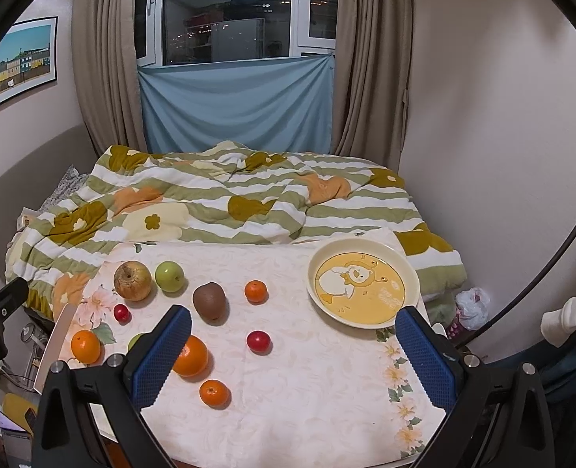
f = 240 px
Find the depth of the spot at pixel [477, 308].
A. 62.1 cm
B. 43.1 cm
A. 62.1 cm
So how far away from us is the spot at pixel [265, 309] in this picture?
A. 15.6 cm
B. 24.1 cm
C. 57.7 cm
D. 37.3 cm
D. 37.3 cm
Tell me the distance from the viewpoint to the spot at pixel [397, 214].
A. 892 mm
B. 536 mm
A. 892 mm
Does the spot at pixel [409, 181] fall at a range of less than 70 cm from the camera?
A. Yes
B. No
B. No
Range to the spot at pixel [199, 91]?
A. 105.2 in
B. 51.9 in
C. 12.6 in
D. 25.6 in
B. 51.9 in
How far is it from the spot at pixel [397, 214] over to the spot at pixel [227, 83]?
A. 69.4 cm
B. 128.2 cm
B. 128.2 cm
